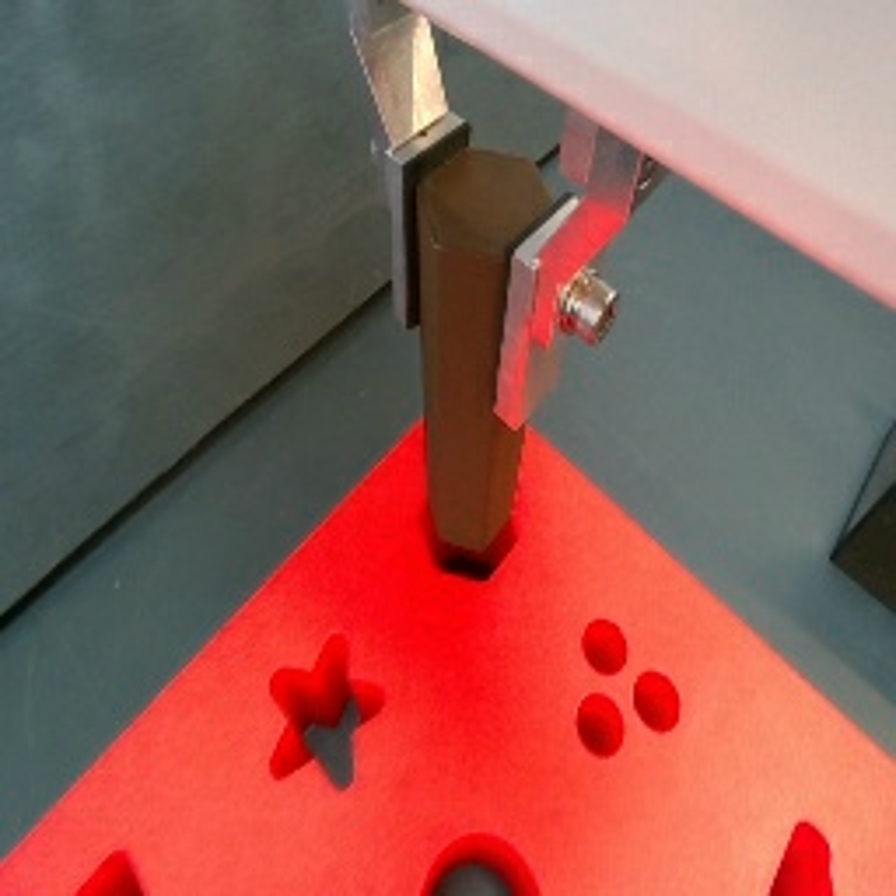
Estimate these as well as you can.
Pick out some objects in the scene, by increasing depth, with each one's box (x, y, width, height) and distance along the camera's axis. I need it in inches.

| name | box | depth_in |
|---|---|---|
| red board with holes | [0, 430, 896, 466] | 7.1 |
| black block | [833, 427, 63, 182] | 9.2 |

